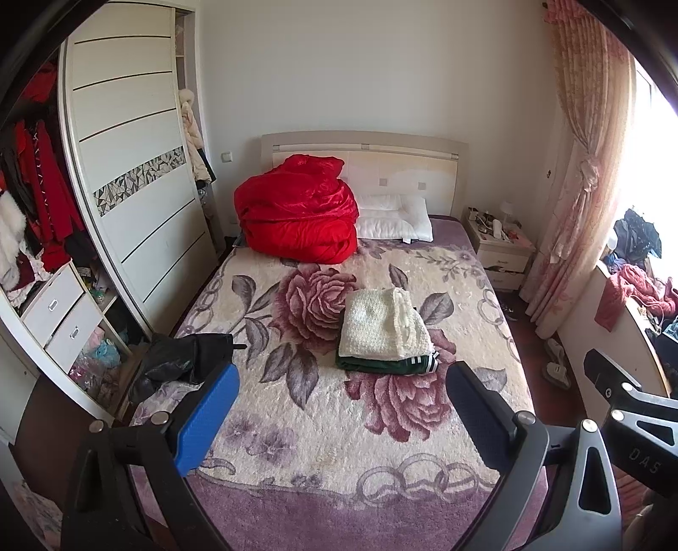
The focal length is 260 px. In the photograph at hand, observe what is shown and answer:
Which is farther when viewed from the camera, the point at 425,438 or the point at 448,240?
the point at 448,240

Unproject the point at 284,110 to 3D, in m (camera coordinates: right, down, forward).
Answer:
(-0.385, -1.200, 1.447)

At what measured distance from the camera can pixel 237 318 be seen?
3.366 ft

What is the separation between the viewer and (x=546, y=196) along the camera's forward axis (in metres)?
1.493

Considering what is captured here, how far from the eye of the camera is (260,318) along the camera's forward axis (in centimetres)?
102.9

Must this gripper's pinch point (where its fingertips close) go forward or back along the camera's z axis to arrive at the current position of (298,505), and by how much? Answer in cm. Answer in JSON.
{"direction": "forward", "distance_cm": 37.3}

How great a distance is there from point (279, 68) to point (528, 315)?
2.447 meters

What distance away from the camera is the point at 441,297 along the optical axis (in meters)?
1.098

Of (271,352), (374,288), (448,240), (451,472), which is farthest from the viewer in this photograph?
(448,240)

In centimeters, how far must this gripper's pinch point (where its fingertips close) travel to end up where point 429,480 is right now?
68.2

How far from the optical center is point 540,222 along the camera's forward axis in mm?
1590

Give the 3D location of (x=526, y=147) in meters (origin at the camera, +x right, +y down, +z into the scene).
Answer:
(1.338, -1.022, 1.338)

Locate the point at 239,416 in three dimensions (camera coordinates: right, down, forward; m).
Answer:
(-0.321, 0.402, 0.709)

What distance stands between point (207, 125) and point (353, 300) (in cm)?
173.5

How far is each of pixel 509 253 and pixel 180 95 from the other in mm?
2506

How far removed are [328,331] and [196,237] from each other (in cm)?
135.1

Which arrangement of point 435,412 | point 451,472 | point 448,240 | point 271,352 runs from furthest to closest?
point 448,240, point 271,352, point 435,412, point 451,472

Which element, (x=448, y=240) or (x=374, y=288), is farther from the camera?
(x=448, y=240)

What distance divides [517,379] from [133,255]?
1927mm

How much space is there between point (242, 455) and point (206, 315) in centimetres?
63.2

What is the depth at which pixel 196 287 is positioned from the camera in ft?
5.724

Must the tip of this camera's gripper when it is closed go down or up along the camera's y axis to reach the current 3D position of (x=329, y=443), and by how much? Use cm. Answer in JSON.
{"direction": "down", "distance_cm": 40.3}

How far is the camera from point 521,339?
1.422 metres

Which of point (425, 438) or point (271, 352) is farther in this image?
point (271, 352)

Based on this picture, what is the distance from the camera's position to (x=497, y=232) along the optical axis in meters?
1.502

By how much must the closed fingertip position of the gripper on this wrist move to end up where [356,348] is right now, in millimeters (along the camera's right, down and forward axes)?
(48, 158, 705)

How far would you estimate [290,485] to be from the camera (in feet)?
1.807
